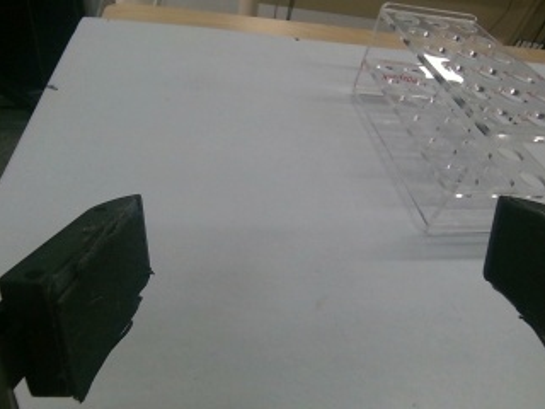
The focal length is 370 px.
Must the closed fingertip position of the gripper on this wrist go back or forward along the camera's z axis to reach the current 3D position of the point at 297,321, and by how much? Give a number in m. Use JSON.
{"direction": "forward", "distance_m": 0.050}

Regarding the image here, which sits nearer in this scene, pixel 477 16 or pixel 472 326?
pixel 472 326

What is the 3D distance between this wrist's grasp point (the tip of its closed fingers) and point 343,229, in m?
0.098

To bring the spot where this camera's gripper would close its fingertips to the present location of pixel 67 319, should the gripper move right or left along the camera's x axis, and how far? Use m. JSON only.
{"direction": "left", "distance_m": 0.045}

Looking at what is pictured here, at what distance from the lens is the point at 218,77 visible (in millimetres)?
301

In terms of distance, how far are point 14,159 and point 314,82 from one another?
8.97 inches

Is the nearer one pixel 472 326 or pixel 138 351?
pixel 138 351

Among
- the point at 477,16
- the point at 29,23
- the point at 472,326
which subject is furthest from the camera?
the point at 477,16

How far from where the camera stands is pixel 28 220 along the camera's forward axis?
17.8 centimetres

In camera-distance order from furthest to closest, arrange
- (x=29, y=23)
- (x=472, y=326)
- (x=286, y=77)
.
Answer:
(x=29, y=23) > (x=286, y=77) > (x=472, y=326)

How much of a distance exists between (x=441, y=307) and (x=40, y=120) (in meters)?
0.256

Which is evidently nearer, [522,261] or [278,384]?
[522,261]

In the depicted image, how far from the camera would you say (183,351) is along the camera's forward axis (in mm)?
147

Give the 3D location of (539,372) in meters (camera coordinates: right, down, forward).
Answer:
(0.121, 0.076, 0.165)

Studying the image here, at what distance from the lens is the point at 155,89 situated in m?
0.275

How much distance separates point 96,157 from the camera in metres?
0.215

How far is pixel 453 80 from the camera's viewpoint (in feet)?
0.659

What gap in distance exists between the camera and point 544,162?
0.693 ft

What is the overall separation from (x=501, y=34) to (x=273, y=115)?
5.762ft

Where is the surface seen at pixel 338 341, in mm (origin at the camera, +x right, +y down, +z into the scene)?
(29, 60, 160)

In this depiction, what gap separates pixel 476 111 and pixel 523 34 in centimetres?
183.0

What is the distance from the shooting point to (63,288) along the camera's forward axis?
0.061 m

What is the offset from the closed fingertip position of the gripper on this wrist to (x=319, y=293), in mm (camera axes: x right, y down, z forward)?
(11, 35, 62)

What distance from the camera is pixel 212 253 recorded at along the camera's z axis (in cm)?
18.1

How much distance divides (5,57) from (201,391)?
1332 mm

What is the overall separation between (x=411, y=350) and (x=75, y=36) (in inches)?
13.42

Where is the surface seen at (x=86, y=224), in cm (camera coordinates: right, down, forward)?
(-3.8, 0.4, 7.5)
